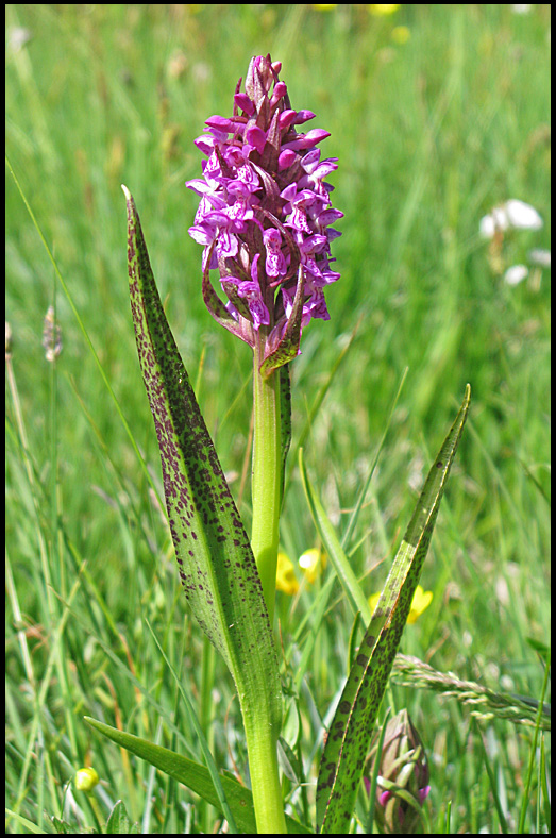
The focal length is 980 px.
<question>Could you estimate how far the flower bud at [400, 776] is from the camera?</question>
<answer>25.5 cm.</answer>
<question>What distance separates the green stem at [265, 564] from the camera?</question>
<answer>22.8 cm.</answer>
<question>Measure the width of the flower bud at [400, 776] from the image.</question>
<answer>1.6 cm.</answer>
